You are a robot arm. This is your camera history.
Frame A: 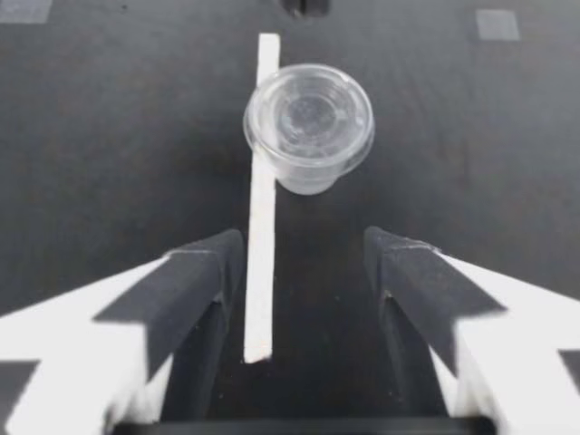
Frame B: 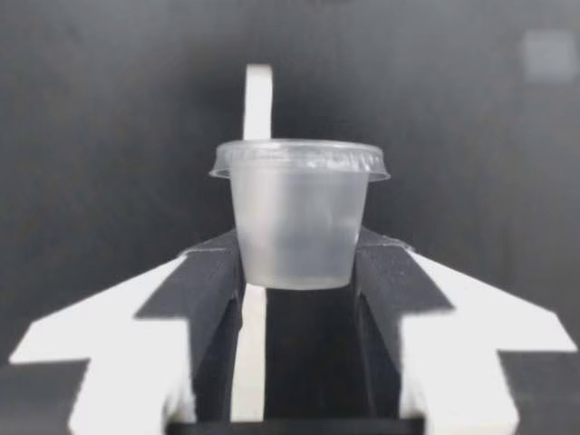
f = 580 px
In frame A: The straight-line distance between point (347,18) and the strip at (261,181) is 9.4 centimetres.
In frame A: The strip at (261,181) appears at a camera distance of 22.5 centimetres.
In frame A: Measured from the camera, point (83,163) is 22.5 centimetres away.
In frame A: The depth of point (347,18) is 26.4 centimetres.
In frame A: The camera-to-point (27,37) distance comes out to 25.1 centimetres.
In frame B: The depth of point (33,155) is 18.7 centimetres.
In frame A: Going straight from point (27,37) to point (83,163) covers 7.2 centimetres.
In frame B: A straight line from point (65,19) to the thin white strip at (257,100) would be 7.5 centimetres long.
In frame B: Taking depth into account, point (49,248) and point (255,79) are 8.7 centimetres apart.
